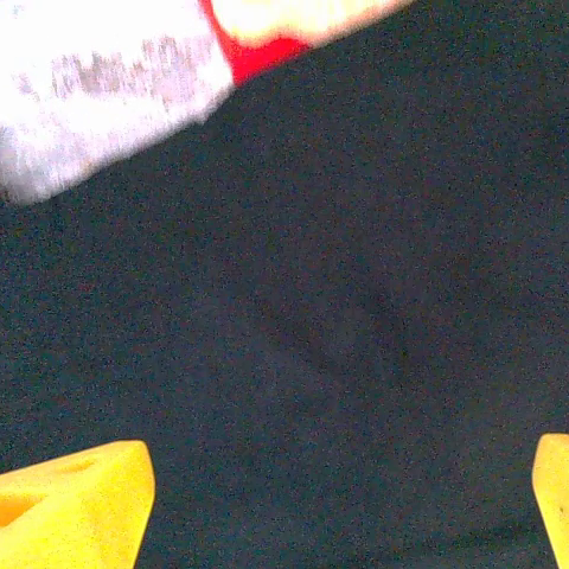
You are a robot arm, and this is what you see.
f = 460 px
Question: Report the distance the black t-shirt at (372, 298) lies ahead of the fingertips along the gripper's heading.
Answer: 13.8 cm

Question: The black t-shirt at (372, 298), relative to the gripper: left side or right side?
Answer: right

